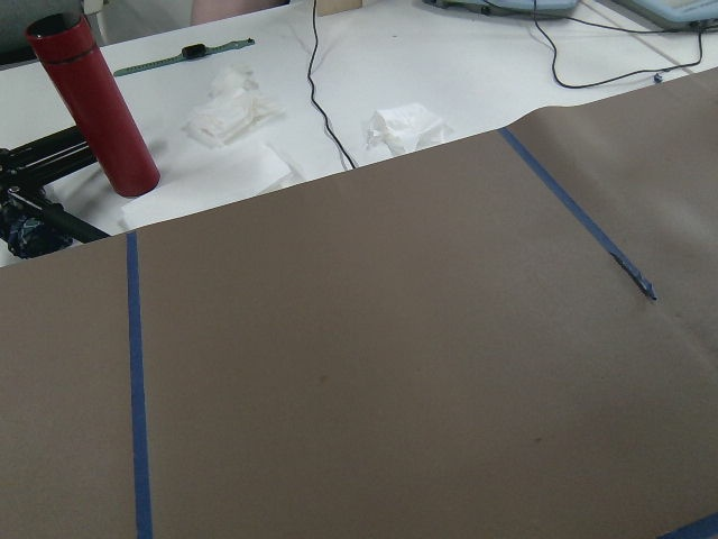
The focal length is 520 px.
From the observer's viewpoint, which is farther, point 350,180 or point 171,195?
point 171,195

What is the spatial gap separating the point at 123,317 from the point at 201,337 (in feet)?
0.251

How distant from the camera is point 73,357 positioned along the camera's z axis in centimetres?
42.2

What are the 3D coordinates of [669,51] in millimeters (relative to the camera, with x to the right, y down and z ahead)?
(492, -352, 824)

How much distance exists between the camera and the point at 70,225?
0.600 m

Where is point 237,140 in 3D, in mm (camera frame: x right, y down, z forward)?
(-179, -192, 762)

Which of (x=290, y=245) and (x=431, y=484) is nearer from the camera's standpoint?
(x=431, y=484)

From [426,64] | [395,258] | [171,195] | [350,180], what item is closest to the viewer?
[395,258]

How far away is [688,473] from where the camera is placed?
1.068 feet

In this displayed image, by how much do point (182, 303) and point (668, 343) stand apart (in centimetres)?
38.6

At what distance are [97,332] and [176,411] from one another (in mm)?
112

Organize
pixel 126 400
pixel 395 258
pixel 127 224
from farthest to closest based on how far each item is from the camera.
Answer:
pixel 127 224
pixel 395 258
pixel 126 400

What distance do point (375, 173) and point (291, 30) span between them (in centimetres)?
59.5

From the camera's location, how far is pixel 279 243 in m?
0.483

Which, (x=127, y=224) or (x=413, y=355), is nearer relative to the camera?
(x=413, y=355)

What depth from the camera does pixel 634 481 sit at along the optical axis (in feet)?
1.067

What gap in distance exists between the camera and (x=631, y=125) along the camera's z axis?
0.546 meters

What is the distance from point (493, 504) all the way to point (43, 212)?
57.1 centimetres

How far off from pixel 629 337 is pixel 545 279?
0.077m

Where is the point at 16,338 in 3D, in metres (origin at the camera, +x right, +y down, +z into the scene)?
(-0.291, 0.056, 0.440)

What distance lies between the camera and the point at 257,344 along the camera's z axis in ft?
1.363

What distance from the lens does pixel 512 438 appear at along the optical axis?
349 mm

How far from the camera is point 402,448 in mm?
352
